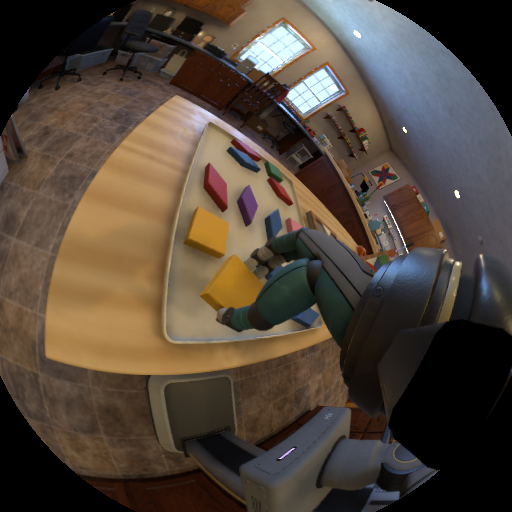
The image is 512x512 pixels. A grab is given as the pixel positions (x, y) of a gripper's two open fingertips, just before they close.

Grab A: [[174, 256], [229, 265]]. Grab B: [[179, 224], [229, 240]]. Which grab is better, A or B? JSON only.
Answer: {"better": "B", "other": "slips"}

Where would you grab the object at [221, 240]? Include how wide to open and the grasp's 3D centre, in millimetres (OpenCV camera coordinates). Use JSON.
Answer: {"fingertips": [[181, 222], [228, 245]], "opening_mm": 73, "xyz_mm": [-64, -28, 211]}

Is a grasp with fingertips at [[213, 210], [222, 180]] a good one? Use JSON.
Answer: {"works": true}

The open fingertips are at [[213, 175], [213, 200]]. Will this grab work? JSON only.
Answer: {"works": false, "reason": "too_narrow"}

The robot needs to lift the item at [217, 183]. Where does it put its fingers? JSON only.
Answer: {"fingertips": [[192, 181], [231, 193]]}

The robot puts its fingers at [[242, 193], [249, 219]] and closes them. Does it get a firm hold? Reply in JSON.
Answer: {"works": false, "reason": "too_narrow"}

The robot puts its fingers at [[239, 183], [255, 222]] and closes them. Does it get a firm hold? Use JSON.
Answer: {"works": true}

